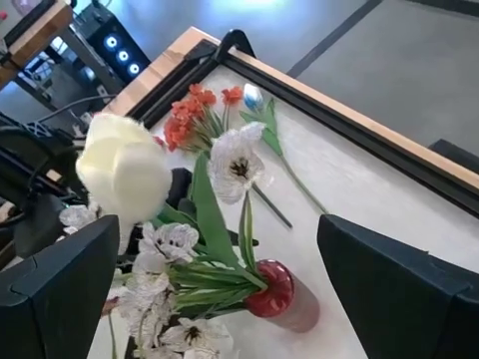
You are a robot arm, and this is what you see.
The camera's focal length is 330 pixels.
Input: Please identify which of the red vase and the green flower stem located at (264, 197) is closest to the gripper fingertips.
Output: The red vase
